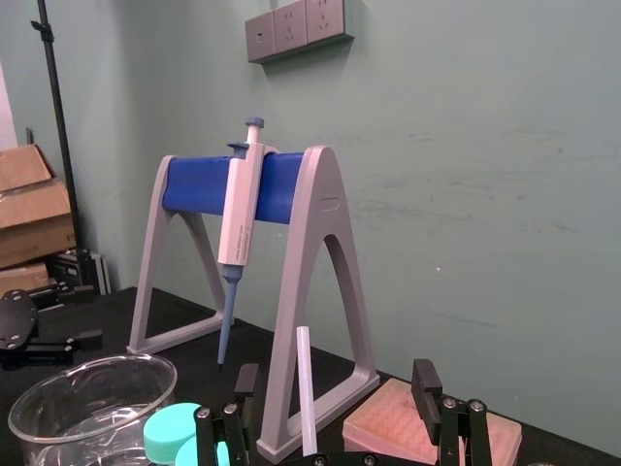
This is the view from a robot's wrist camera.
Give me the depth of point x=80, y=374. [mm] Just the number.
275
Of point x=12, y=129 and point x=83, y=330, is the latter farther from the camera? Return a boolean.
False
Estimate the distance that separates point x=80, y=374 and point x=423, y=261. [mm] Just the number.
573
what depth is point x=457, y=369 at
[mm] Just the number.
704
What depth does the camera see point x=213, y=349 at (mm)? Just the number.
543
